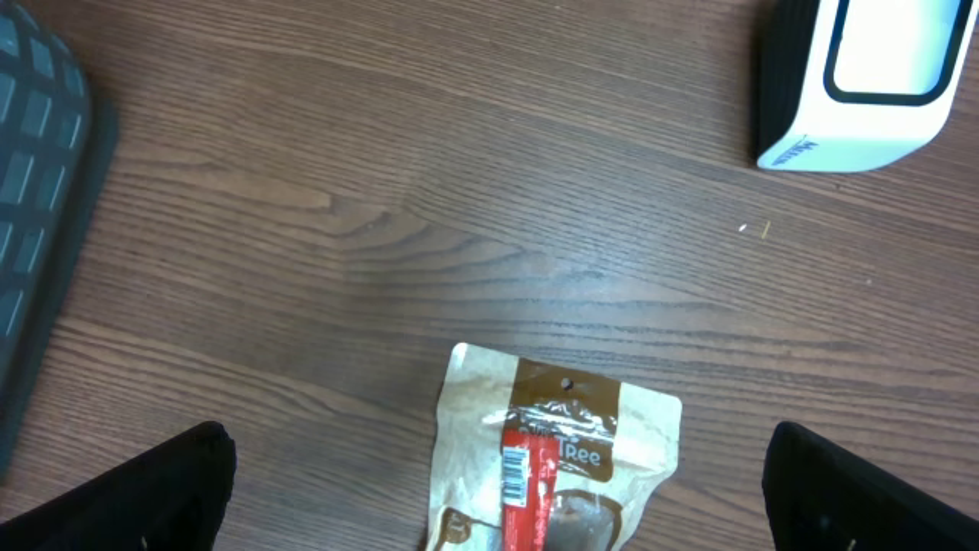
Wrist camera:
In the gripper's own frame, the barcode label's up/down displacement from the approach line is 0.159 metres down.
The arm's lateral step to align the jaws with the PanTree snack pouch is 0.040 metres to the right.
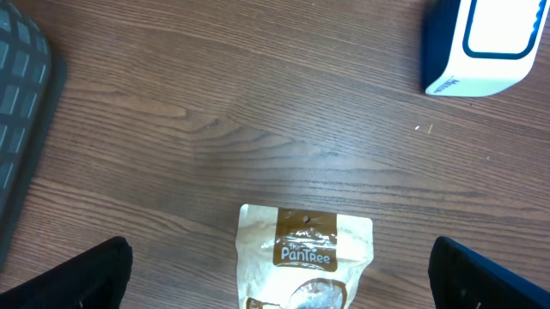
The arm's lateral step to align the jaws with the PanTree snack pouch is 0.032 metres to the right.
